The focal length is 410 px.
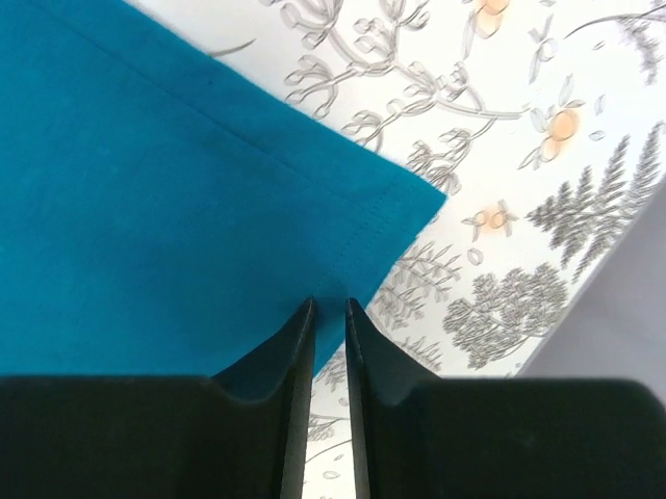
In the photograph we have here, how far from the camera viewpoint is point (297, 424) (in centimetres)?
8.1

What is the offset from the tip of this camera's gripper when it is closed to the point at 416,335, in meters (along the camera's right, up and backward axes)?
(0.038, -0.016, -0.029)

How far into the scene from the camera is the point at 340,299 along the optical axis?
153 mm

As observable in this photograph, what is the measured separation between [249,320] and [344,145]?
69 mm

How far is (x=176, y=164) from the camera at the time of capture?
0.12m

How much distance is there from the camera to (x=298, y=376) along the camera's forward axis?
8.3 cm

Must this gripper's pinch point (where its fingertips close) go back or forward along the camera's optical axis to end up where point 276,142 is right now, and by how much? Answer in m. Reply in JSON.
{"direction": "back", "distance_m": 0.023}

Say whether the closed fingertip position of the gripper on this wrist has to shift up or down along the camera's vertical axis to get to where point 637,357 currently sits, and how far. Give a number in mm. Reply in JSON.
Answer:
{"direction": "down", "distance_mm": 34}

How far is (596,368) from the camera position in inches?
8.70

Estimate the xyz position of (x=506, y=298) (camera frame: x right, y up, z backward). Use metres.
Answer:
(0.079, -0.021, -0.187)

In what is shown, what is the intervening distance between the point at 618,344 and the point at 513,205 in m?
0.12

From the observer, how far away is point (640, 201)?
19.1 centimetres

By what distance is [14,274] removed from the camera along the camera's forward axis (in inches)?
4.70

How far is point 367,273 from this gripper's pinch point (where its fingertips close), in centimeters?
1.9

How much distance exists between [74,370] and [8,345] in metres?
0.02

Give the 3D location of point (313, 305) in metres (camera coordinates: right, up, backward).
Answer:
(-0.007, -0.017, -0.136)

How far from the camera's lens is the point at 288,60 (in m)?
0.12

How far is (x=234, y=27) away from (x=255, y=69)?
0.01 meters

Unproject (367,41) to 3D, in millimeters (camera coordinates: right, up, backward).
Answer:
(11, 65, -124)

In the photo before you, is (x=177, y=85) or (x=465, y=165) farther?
(x=465, y=165)

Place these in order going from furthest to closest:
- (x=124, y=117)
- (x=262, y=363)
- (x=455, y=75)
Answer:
(x=455, y=75)
(x=124, y=117)
(x=262, y=363)

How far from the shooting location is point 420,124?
0.459 ft

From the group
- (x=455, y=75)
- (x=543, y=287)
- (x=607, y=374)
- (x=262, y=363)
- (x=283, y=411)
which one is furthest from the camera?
(x=607, y=374)

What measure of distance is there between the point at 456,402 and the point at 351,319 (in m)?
0.09

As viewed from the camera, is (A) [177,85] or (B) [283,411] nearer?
(B) [283,411]

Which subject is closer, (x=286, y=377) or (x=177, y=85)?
(x=286, y=377)

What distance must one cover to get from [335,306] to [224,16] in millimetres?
99
